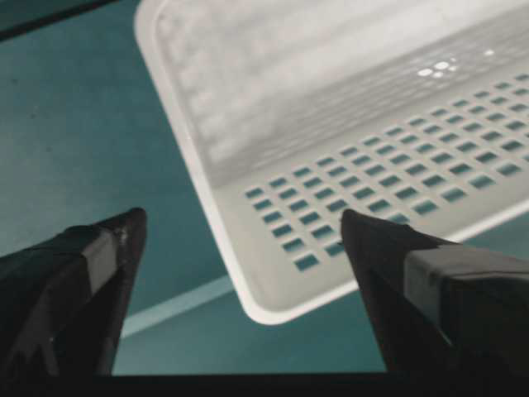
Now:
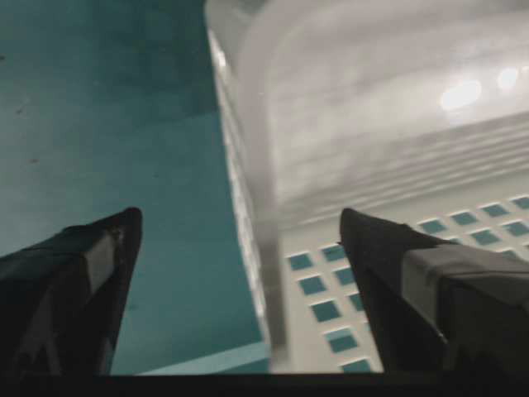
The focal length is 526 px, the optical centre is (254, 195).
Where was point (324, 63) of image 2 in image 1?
[241, 45]
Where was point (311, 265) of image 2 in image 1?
[261, 193]
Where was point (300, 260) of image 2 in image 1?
[253, 192]
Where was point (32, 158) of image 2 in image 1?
[47, 147]
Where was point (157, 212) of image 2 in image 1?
[143, 175]
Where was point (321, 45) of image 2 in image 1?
[236, 33]
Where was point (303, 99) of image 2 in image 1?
[232, 74]
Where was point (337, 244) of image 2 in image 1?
[279, 176]
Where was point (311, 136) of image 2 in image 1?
[244, 100]
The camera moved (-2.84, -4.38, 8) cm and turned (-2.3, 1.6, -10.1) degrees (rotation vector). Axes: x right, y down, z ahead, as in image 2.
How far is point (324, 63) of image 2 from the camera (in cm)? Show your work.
Match in image 1: (241, 45)
Lens distortion: small
Without the rotation = (241, 45) rotated by (2.3, -1.6, 10.1) degrees = (255, 21)
Shift in x = 255 - 324 = -69 px
Pixels from centre = 255 - 254 = 1 px
Depth = (focal length × move right - pixels from centre × move ahead) / shift = (526 × (-2.84) - 1 × 8) / (-69) = (-1493.84 - 8) / (-69) = -1501.84 / (-69) = 21.8 cm
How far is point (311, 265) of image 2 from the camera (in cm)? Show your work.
Match in image 1: (261, 193)
Lens distortion: small
Without the rotation = (261, 193) rotated by (2.3, -1.6, 10.1) degrees = (248, 172)
Shift in y = 172 - 265 = -93 px
Pixels from centre = 172 - 195 = -23 px
Depth = (focal length × move down - pixels from centre × move ahead) / shift = (526 × (-4.38) - (-23) × 8) / (-93) = (-2303.88 - (-184)) / (-93) = -2119.88 / (-93) = 22.8 cm
